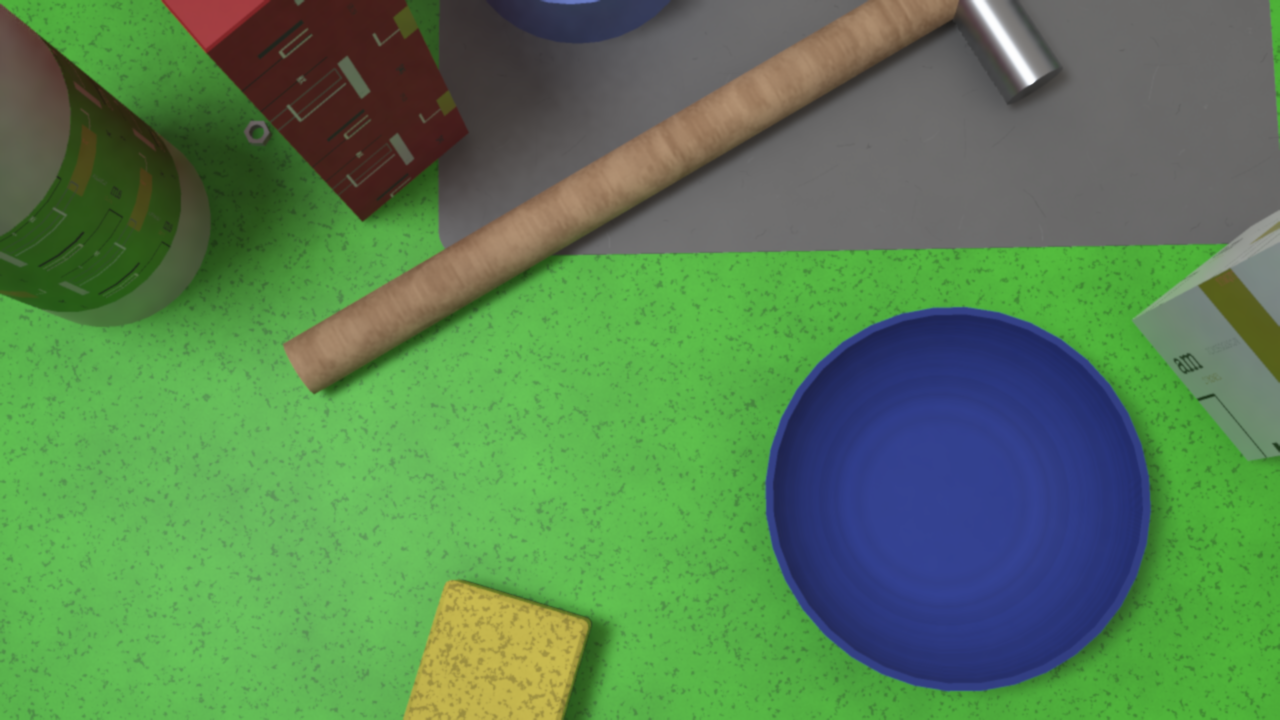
Question: am i right that point (1227, 317) is further from camera than point (899, 180)
Write 1 for yes and 0 for no.
Answer: 0

Question: Looking at this photo, what's the depth of the bowl at (957, 499)?
Answer: Around 0.637 meters.

Question: How far is the nut at (251, 129) from me, looking through this camera?
Answer: Around 0.665 meters.

Question: distance between the bowl at (957, 499) and point (54, 79)?
Answer: Around 0.378 meters.

Question: I'd like the distance from the camera to point (16, 2).
Answer: Around 0.678 meters.

Question: Say the depth of point (139, 251).
Answer: Around 0.596 meters.

Question: What is the depth value of point (1171, 652)?
Answer: Around 0.631 meters.

Question: i need the depth for point (54, 79)
Answer: Around 0.500 meters.

